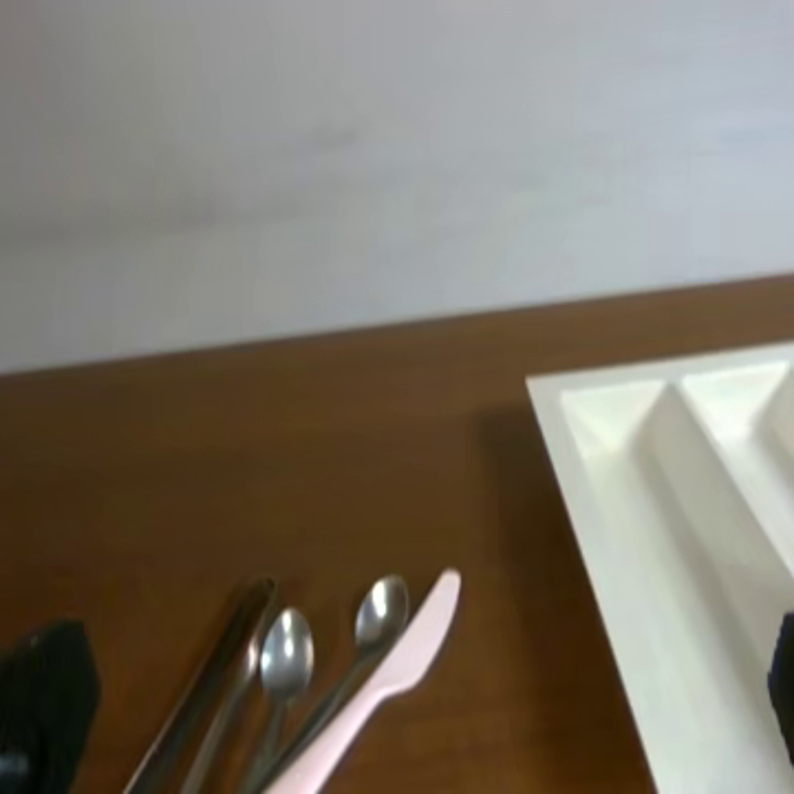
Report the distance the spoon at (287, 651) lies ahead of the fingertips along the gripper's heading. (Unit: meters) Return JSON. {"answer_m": 0.193}
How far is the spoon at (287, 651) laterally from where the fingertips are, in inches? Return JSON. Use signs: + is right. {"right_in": -2.9}
